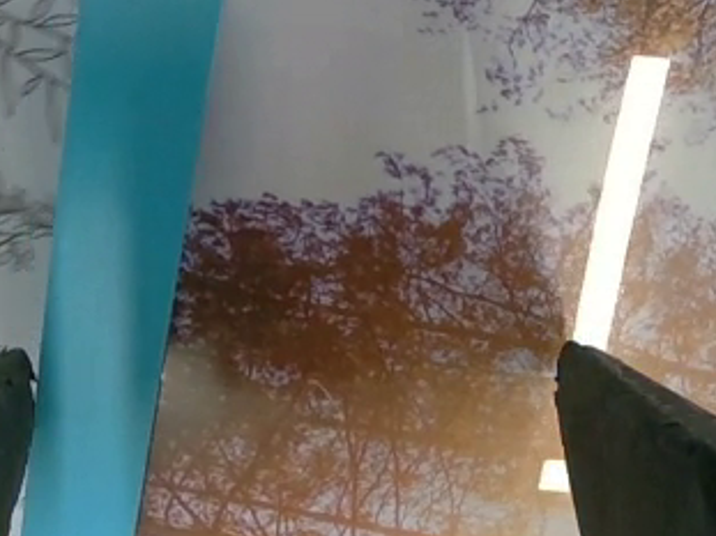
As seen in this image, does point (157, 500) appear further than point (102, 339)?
Yes

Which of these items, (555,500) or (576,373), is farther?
(555,500)

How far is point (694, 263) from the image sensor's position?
0.163 metres

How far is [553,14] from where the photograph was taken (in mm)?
146

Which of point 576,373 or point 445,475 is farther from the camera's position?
point 445,475

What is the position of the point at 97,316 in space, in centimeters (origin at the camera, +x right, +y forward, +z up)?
(-4.4, 15.0, -0.8)

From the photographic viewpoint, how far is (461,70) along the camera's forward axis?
0.489ft

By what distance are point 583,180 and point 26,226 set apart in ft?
0.313

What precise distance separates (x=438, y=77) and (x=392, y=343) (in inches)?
1.93

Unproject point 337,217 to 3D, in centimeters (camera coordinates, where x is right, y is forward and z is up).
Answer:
(-0.4, 15.8, 0.9)

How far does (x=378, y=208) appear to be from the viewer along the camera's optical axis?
157 millimetres

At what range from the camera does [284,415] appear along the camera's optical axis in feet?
0.560

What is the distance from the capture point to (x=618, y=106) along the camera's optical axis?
0.498 ft

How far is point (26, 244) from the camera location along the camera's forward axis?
152 millimetres

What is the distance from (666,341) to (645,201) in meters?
0.028

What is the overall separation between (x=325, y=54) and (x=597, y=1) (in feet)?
0.145

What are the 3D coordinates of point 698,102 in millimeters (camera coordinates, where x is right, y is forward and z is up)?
(56, 152, 28)

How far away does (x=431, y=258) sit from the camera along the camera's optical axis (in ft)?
0.528

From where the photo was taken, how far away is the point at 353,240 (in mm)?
159

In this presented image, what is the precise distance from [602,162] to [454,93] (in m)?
0.028

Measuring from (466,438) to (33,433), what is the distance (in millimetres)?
79
